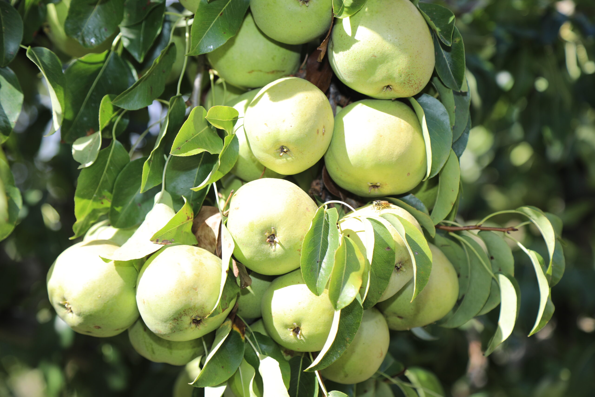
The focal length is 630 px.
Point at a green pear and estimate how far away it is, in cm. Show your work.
Location: (376, 149)
Opposite edges: (326, 151), (425, 147)
Size in the image = √((425 - 326)² + (151 - 147)²) = 99 px
Physical size ≈ 6.4 cm
Distance from the camera = focal length × physical size / size in the image = 630 × 6.4 / 99 = 40.7 cm
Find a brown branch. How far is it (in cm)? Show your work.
Location: (476, 228)
Opposite edges: (436, 227), (517, 229)
Size in the image = √((517 - 436)² + (229 - 227)²) = 81 px
Physical size ≈ 5.9 cm
Distance from the camera = focal length × physical size / size in the image = 630 × 5.9 / 81 = 45.9 cm
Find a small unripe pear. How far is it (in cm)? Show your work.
Location: (93, 290)
Opposite edges: (66, 249), (120, 331)
Size in the image = √((120 - 66)² + (331 - 249)²) = 98 px
Physical size ≈ 6.3 cm
Distance from the camera = focal length × physical size / size in the image = 630 × 6.3 / 98 = 40.5 cm
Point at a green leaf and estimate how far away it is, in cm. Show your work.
Location: (97, 186)
Opposite edges: (73, 237), (118, 142)
Size in the image = √((118 - 73)² + (237 - 142)²) = 105 px
Physical size ≈ 7.6 cm
Distance from the camera = focal length × physical size / size in the image = 630 × 7.6 / 105 = 45.6 cm
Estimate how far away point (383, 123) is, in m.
0.405
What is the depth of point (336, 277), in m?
0.348
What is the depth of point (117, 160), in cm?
45.5
